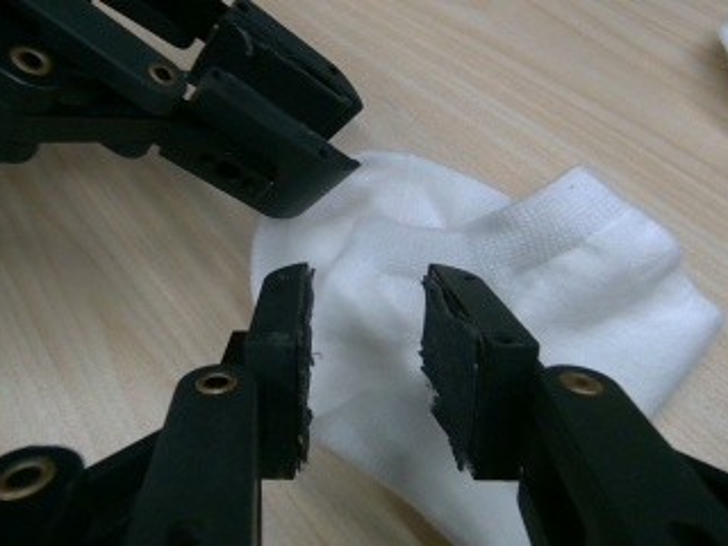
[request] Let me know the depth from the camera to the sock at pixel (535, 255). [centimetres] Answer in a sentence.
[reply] The distance from the camera to the sock at pixel (535, 255) is 12.3 centimeters.
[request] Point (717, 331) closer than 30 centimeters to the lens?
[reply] yes
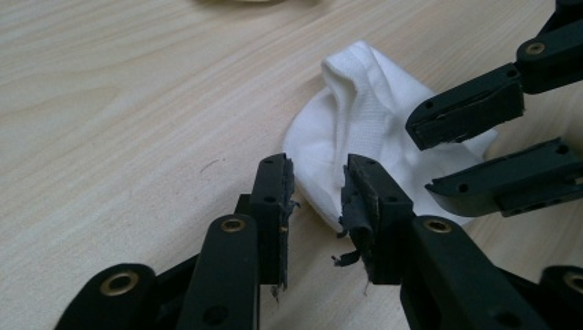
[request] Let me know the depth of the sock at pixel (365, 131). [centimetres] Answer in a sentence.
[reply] The distance from the camera to the sock at pixel (365, 131) is 12.4 centimeters.
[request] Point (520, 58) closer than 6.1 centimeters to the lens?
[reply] no
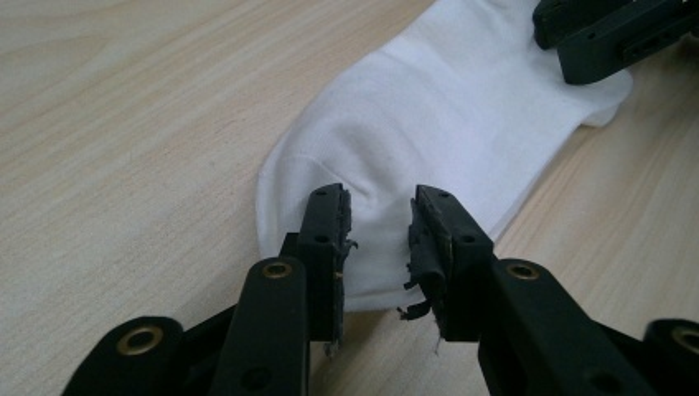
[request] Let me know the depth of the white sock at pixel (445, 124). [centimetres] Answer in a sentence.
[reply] The distance from the camera to the white sock at pixel (445, 124) is 13.0 centimeters.
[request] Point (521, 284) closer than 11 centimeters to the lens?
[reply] yes
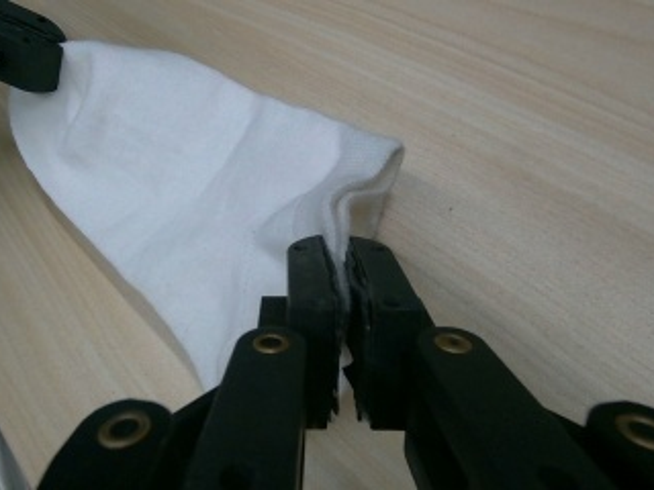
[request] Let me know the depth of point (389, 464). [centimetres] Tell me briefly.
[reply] The distance from the camera to point (389, 464) is 12.6 centimeters.
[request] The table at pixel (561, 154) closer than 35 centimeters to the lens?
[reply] yes
